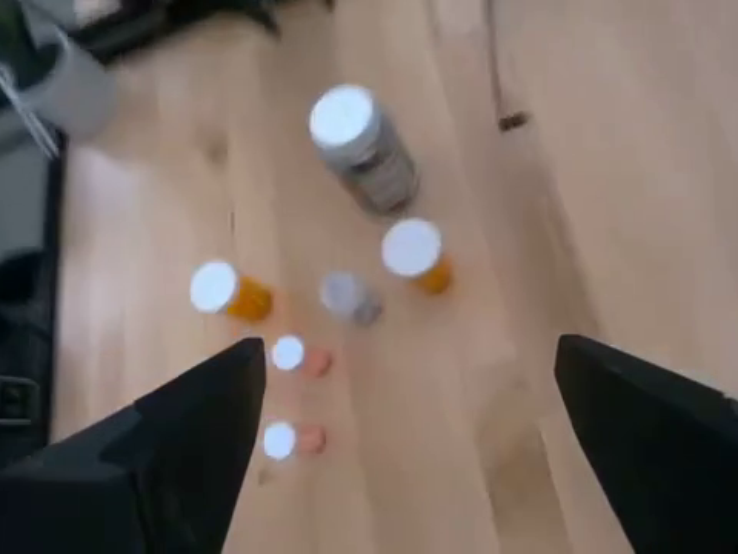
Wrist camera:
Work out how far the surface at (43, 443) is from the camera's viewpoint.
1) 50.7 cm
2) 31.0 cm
1)

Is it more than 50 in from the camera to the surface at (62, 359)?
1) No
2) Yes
1)

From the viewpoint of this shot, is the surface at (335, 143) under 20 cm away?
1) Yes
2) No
2)

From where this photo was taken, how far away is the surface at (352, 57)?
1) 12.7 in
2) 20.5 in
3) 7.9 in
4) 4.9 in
2)

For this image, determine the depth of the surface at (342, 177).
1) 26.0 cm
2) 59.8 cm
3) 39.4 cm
3)

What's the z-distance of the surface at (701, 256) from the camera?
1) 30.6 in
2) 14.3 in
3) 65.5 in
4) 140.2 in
2)

